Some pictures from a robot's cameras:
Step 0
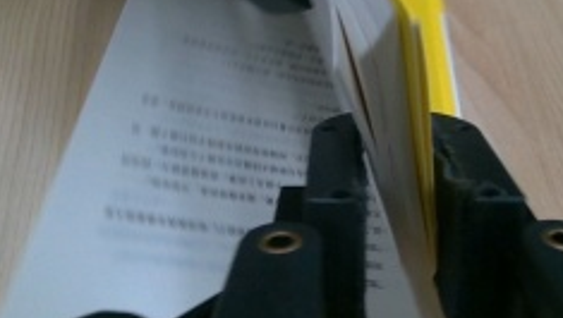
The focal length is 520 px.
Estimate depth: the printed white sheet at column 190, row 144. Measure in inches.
8.0 in.

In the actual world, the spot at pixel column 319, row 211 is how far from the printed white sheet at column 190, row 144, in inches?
Looks like 5.3 in.

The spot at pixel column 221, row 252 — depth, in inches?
The spot at pixel column 221, row 252 sits about 7.2 in away.

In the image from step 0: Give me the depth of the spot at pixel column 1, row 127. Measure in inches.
Close to 7.5 in.

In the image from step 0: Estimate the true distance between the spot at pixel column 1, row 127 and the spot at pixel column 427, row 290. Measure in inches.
Close to 6.3 in.

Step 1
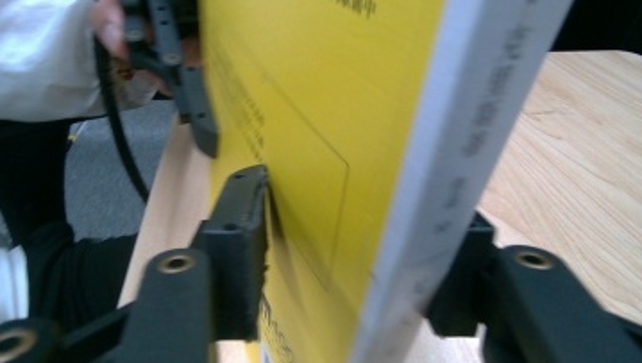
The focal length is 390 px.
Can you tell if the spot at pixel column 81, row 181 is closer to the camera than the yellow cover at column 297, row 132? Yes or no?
No

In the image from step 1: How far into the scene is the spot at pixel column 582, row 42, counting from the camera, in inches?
Approximately 49.8 in.

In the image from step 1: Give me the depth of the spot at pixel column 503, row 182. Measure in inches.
Approximately 12.1 in.

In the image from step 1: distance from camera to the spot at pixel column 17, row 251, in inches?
About 12.7 in from the camera.

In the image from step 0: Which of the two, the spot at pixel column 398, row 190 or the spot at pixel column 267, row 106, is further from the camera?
the spot at pixel column 267, row 106

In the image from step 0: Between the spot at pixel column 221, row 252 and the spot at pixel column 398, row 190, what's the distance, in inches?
The distance is about 4.2 in.

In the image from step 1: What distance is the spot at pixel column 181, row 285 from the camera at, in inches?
I'd estimate 2.4 in.

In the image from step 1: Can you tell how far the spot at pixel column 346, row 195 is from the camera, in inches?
Close to 2.7 in.

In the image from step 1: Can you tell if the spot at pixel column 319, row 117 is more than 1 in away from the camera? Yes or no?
Yes

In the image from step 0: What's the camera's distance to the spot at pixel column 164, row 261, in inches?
Depth: 7.0 in.

